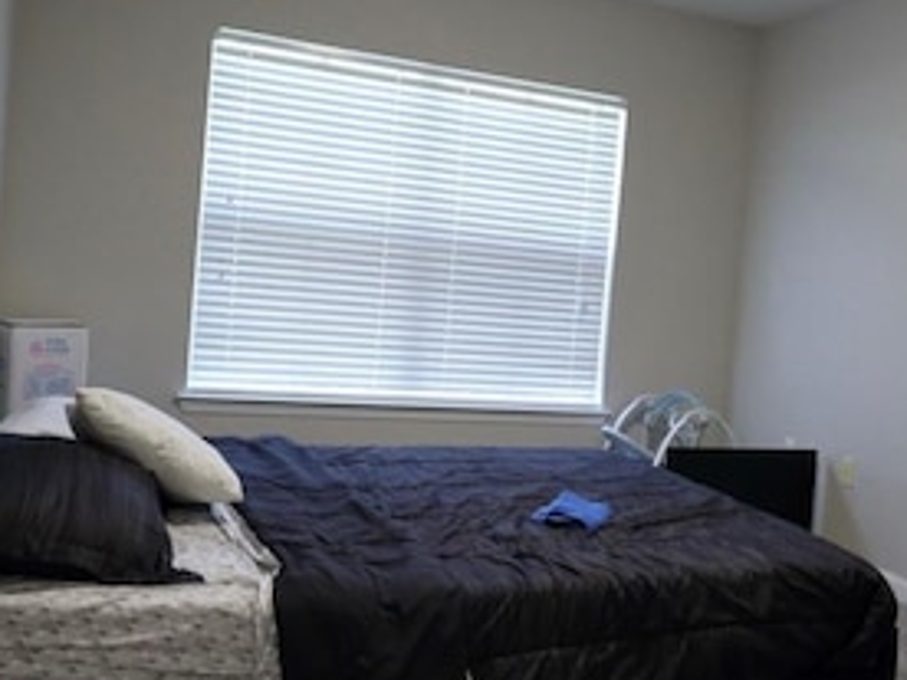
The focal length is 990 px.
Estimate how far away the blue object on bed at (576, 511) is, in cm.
282.4
